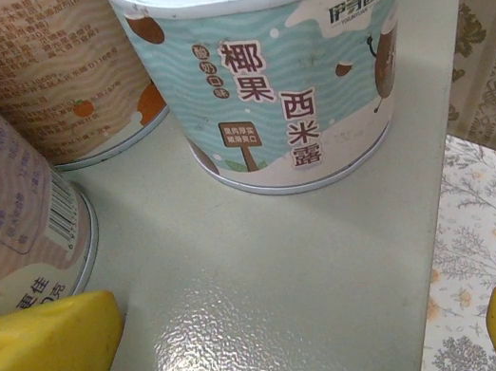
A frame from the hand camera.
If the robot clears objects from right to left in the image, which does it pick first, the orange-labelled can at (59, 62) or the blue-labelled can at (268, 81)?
the blue-labelled can
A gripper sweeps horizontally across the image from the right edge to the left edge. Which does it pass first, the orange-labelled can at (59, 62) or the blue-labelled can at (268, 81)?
the blue-labelled can
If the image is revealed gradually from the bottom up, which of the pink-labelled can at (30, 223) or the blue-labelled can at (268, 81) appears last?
the blue-labelled can
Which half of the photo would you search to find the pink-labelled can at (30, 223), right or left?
left
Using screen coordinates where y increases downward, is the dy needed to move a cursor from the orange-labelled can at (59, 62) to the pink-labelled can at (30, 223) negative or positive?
positive
